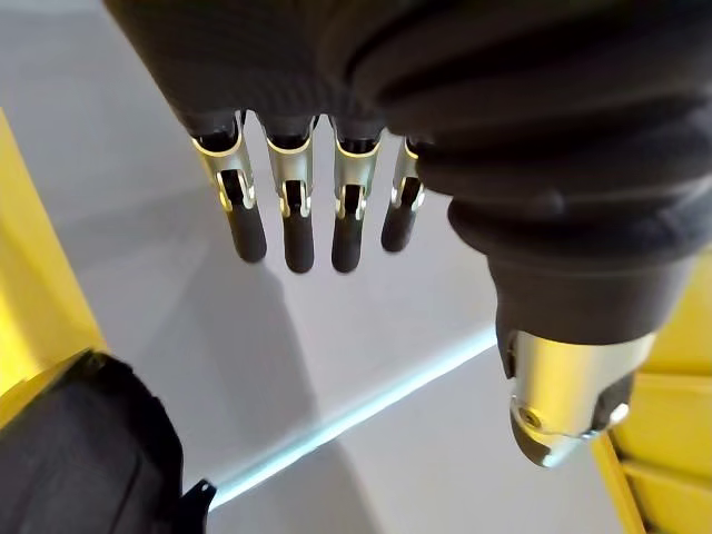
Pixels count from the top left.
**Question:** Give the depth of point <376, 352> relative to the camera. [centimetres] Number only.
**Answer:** 80.4

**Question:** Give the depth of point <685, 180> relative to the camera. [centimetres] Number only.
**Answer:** 5.2

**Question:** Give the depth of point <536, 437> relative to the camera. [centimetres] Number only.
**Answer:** 17.6

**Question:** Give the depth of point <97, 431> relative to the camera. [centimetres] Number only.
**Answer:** 22.9

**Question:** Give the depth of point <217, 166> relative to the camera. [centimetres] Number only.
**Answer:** 12.9

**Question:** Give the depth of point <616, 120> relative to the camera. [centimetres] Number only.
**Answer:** 5.0

